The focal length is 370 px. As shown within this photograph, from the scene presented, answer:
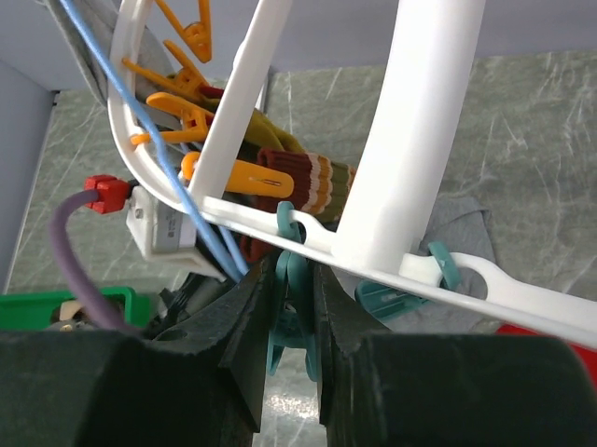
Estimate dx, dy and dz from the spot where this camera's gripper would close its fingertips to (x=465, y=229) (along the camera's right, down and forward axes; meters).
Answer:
(0.222, -0.008, 0.345)

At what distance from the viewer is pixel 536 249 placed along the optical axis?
47.9 cm

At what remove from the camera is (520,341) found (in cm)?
3.4

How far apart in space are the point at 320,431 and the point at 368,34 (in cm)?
57.9

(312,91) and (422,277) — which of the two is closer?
(422,277)

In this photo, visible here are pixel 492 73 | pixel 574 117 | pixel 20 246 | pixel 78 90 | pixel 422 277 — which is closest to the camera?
pixel 422 277

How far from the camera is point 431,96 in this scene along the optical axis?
0.119 m

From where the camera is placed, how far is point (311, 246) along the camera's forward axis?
0.430 feet

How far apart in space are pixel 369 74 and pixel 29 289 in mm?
745

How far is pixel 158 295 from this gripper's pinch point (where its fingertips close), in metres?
0.537

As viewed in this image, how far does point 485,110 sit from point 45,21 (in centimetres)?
72.7

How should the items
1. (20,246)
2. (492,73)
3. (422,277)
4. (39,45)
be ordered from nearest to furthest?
(422,277) → (492,73) → (39,45) → (20,246)

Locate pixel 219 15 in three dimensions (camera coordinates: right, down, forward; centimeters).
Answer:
(-13.2, -31.8, 55.9)

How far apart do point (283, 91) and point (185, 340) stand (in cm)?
62.5

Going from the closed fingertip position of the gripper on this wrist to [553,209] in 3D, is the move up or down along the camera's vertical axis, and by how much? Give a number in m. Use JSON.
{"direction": "up", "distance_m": 0.035}

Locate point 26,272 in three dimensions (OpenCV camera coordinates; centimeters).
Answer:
(-54.5, 9.9, 70.8)

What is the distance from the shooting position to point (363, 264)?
12.1cm

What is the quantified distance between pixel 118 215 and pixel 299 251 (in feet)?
2.126

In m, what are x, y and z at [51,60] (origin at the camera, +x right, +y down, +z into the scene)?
(-0.500, -0.318, 0.713)

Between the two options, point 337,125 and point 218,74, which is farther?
point 218,74

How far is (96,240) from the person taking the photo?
0.678 meters

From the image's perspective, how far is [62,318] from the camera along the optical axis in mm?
605

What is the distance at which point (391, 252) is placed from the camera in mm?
121

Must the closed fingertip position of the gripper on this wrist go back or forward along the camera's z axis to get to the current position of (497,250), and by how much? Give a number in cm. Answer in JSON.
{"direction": "forward", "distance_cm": 34.2}

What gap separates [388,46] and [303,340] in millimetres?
550

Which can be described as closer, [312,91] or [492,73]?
[492,73]

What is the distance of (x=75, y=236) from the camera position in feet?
2.281
